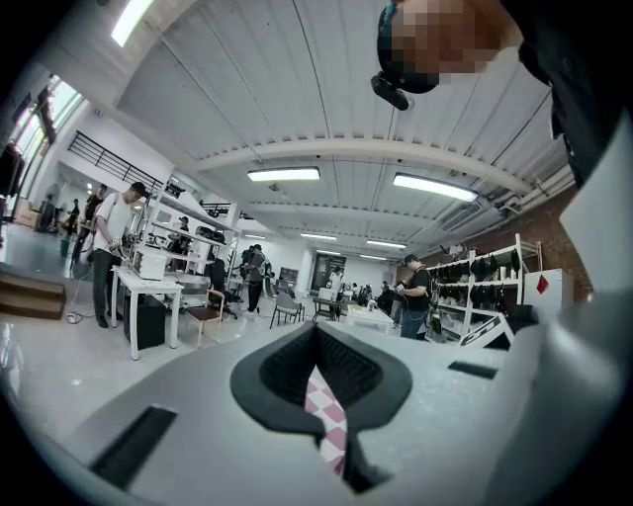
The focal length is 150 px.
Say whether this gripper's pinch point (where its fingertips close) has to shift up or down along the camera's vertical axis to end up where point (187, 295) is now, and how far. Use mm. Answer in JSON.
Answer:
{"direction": "down", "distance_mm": 929}

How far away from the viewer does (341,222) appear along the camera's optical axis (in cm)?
416.7

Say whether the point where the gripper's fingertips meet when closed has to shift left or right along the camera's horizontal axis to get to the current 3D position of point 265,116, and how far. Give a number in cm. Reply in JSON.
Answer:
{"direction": "left", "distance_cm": 60.9}

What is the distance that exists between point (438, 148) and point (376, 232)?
3.112m

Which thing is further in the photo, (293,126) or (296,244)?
(296,244)

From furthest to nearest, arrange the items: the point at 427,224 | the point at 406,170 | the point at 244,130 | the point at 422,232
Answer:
the point at 422,232 > the point at 427,224 > the point at 406,170 > the point at 244,130

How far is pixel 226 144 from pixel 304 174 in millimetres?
1396

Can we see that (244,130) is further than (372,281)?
No

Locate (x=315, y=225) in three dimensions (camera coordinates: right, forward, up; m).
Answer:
(-0.023, 4.534, 0.783)

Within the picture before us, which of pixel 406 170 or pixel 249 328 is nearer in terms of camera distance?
pixel 406 170

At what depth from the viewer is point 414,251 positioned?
14.264 feet

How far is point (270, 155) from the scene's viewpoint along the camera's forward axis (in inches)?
72.11

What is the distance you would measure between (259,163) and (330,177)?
1263 mm

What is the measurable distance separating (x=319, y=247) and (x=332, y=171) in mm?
2710

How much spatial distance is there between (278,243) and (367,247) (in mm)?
2889

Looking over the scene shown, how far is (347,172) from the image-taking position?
7.342 feet

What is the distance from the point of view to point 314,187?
2852 millimetres

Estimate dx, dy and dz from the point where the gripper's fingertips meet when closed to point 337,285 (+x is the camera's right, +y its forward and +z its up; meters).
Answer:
(0.575, 3.752, -0.849)

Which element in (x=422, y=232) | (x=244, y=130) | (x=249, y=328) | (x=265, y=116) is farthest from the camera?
(x=422, y=232)

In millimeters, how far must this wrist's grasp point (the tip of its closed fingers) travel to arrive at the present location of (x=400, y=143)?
2123

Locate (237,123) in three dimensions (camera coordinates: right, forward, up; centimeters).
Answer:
(-101.9, 145.8, 168.3)

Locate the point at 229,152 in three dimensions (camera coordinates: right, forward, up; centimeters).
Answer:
(-141.7, 200.0, 163.3)

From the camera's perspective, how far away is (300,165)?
7.411ft

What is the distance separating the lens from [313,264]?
15.956ft

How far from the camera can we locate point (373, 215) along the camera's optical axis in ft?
11.049

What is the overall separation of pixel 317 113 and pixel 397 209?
253.4cm

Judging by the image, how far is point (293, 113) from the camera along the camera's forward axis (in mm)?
1322
